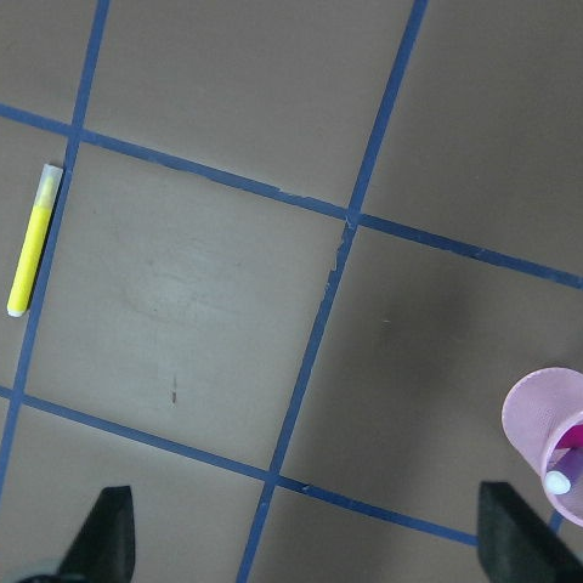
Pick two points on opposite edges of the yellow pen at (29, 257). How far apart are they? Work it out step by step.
Actual size ≈ 13.4 cm
Edge pixels: (14, 316), (53, 166)
Size in pixels = √((53 - 14)² + (316 - 166)²) = 155 px
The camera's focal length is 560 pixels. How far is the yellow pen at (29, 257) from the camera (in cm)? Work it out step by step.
Distance from the camera = focal length · actual size / size in pixels = 560 · 13.4 / 155 = 48.4 cm
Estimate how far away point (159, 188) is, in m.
0.471
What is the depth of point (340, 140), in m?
0.450
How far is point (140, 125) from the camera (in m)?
0.465
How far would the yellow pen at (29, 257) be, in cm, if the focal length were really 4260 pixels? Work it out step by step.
Distance from the camera = focal length · actual size / size in pixels = 4260 · 13.4 / 155 = 368.3 cm
